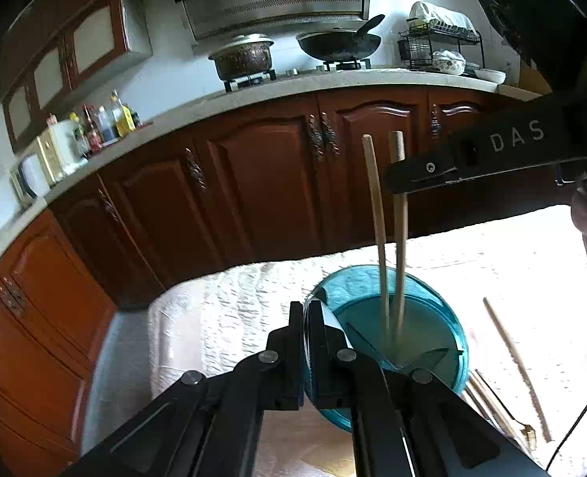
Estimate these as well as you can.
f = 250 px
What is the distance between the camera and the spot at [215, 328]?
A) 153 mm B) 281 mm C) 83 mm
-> B
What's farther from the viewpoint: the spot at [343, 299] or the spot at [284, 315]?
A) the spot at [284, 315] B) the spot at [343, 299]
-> A
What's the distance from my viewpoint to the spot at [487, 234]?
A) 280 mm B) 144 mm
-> A
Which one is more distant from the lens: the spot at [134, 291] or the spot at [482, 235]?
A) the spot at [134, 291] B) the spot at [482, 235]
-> A
